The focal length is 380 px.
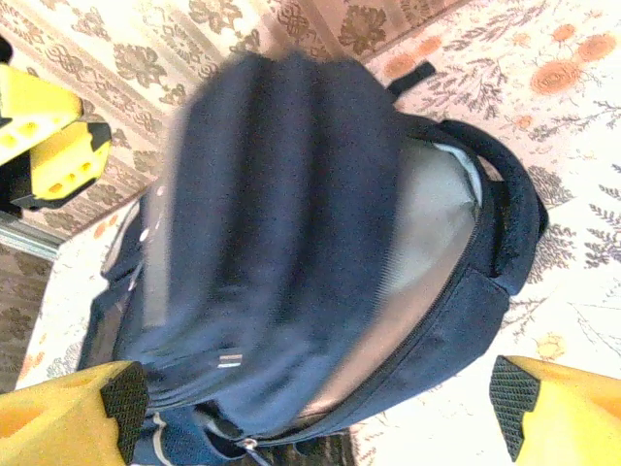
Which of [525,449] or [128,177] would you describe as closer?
[525,449]

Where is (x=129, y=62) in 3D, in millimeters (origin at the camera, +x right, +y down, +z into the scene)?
(-255, -236, 520)

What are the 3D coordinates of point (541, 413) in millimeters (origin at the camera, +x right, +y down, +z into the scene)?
(46, 36, 75)

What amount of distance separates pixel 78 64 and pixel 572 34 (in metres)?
0.596

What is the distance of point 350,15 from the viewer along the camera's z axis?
0.494 metres

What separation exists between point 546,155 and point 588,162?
3.1 cm

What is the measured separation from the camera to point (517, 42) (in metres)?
0.395

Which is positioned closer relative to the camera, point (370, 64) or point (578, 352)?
point (578, 352)

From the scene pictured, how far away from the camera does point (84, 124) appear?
25.7 centimetres

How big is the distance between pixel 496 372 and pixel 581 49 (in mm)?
393

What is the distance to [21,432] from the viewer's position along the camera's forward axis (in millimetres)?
61

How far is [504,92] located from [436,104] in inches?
2.71

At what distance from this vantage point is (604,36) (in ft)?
1.135

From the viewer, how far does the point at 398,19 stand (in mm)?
505

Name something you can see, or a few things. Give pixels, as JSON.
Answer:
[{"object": "bag", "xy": [280, 223]}]

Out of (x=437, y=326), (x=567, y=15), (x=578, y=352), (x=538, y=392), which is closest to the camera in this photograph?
(x=538, y=392)

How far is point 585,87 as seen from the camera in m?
0.334

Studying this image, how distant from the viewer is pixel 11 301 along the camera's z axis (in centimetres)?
74.0
